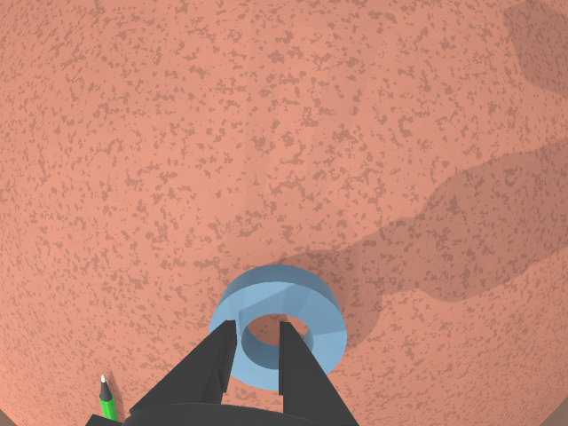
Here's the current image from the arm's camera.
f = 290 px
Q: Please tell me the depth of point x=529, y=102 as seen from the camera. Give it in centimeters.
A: 11.1
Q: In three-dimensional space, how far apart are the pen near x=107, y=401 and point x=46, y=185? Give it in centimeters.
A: 14.9
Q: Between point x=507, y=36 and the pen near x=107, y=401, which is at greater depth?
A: pen near x=107, y=401
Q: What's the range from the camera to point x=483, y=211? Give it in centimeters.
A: 12.4
